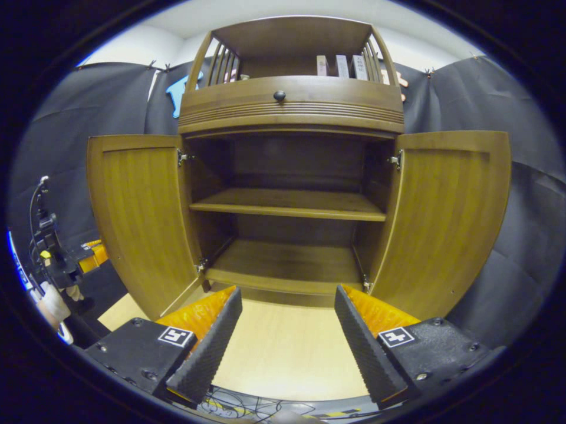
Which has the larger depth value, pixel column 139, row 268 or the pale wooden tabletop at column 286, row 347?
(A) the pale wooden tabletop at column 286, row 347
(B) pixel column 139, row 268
A
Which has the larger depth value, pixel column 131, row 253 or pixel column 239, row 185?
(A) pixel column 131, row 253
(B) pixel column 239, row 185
B
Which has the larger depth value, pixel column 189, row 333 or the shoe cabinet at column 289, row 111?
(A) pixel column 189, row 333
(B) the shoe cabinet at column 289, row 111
B
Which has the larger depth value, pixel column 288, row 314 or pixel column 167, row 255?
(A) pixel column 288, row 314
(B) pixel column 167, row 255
A
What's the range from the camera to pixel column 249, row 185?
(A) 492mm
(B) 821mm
B
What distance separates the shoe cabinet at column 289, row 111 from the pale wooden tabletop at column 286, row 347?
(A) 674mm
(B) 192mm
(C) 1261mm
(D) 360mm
A
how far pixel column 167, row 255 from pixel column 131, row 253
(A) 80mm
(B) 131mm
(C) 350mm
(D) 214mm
B
